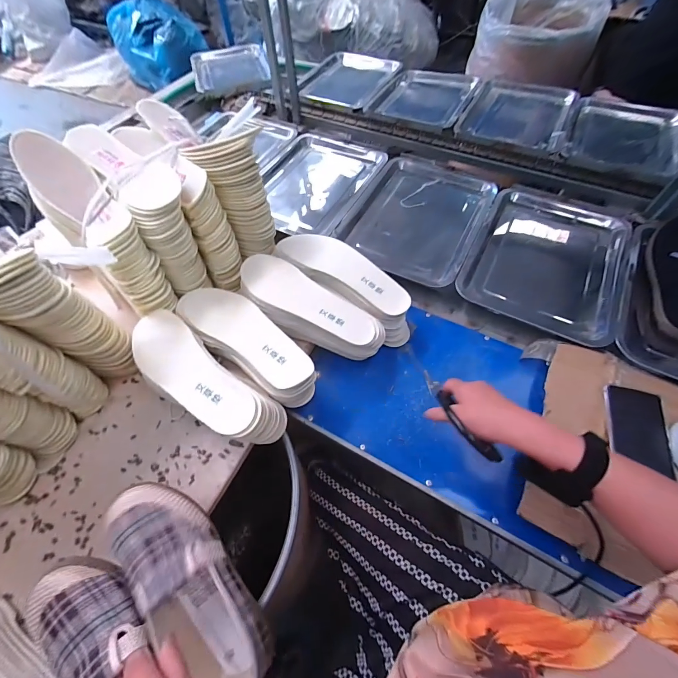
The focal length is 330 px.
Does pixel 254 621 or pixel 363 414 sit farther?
pixel 363 414

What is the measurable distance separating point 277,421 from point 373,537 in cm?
22.0

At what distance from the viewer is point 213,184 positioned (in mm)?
510

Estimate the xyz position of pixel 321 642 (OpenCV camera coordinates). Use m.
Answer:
(-0.041, 0.705, 0.771)

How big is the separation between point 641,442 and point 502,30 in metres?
1.576

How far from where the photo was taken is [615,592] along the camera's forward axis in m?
0.401

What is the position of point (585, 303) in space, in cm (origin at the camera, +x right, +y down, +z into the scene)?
(46.4, -6.7, 62.7)

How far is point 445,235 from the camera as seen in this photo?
28.25 inches

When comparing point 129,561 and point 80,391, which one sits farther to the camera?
point 80,391

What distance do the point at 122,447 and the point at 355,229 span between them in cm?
58.1

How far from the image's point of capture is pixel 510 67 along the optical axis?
49.93 inches

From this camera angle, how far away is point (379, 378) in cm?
57.4

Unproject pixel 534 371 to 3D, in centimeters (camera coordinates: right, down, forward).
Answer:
(33.4, 5.6, 56.9)

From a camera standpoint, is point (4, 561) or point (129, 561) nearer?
point (129, 561)

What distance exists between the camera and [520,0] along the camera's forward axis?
138.6 cm

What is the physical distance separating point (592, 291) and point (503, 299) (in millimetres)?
186

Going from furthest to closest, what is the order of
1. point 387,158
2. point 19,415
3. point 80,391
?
1. point 387,158
2. point 80,391
3. point 19,415

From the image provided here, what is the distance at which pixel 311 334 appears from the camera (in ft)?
1.797

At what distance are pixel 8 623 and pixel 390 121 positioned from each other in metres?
1.215

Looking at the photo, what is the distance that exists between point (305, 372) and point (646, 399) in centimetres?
49.4

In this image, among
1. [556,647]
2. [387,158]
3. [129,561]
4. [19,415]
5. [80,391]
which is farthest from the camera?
[387,158]

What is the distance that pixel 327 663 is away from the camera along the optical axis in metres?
0.751

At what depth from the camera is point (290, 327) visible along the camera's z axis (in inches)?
21.67
